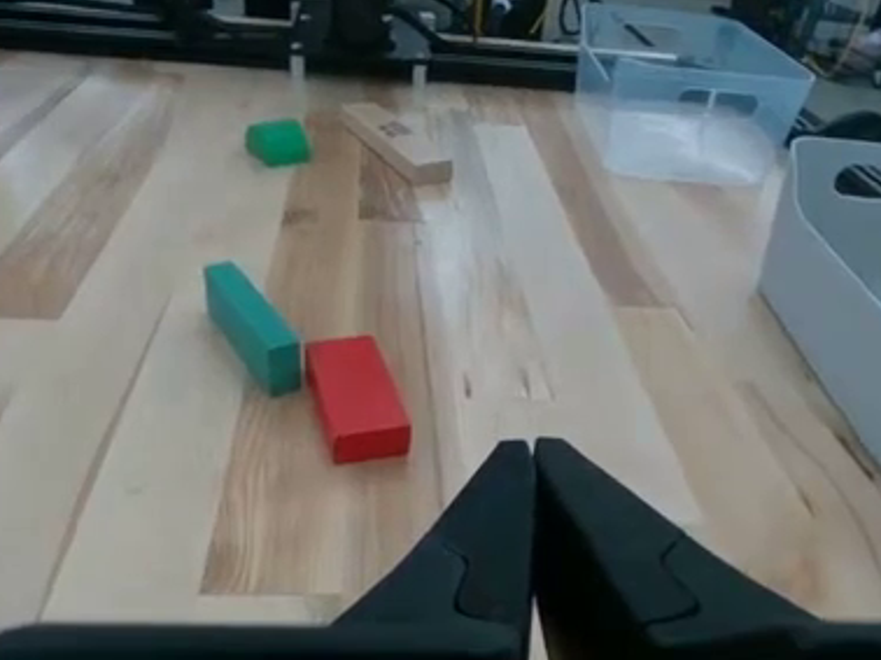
Question: How far is it, along the gripper's heading, from the fingertips to the red block at (360, 406)?
Answer: Roughly 16.7 centimetres.

Question: How far should the end effector advance along its axis to be level with the small green block at (276, 138)?
Answer: Roughly 42.0 centimetres.

Question: In this picture, the red block at (360, 406) is left of the gripper or right?
Answer: Left.

Question: Is the small green block at (276, 138) positioned to the left or right of the gripper in this frame?
Answer: Left.

